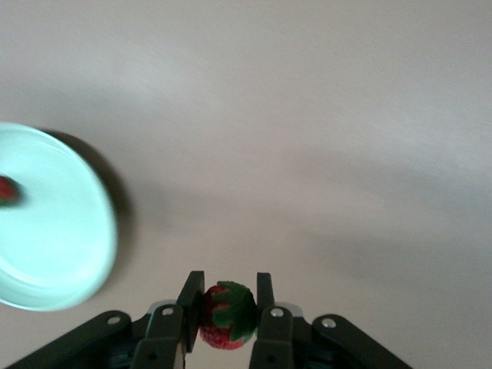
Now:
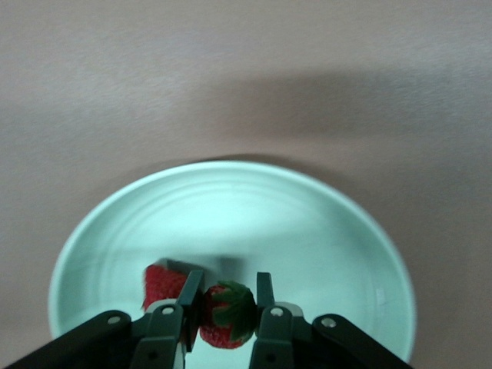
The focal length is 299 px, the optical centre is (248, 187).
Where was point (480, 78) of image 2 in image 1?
[167, 123]
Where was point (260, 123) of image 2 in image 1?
[59, 113]
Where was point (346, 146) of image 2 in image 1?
[99, 138]
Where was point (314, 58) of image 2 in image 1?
[89, 89]
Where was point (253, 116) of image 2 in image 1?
[56, 109]
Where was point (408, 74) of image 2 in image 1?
[133, 111]
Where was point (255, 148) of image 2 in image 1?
[55, 126]
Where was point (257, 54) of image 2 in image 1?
[63, 79]
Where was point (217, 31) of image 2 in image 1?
[46, 63]
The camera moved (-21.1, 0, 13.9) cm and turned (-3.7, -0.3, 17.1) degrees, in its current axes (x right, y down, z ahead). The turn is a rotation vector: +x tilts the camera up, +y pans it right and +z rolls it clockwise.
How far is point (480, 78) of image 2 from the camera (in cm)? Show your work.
Same point in image 1: (167, 123)
Lens distortion: small
Corrected for the turn = (167, 123) rotated by (3.7, 0.3, -17.1) degrees = (149, 130)
Shift in x = 149 − 480 = -331 px
Pixels from centre = 149 − 248 = -99 px
Depth = (focal length × move right − pixels from centre × move ahead) ÷ shift = (299 × (-21.1) − (-99) × 13.9) ÷ (-331) = (-6308.9 − (-1376.1)) ÷ (-331) = -4932.8 ÷ (-331) = 14.9 cm
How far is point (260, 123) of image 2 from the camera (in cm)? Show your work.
Same point in image 1: (59, 113)
Lens distortion: small
Corrected for the turn = (59, 113) rotated by (3.7, 0.3, -17.1) degrees = (43, 152)
Shift in x = 43 − 260 = -217 px
Pixels from centre = 43 − 248 = -205 px
Depth = (focal length × move right − pixels from centre × move ahead) ÷ shift = (299 × (-21.1) − (-205) × 13.9) ÷ (-217) = (-6308.9 − (-2849.5)) ÷ (-217) = -3459.4 ÷ (-217) = 15.9 cm
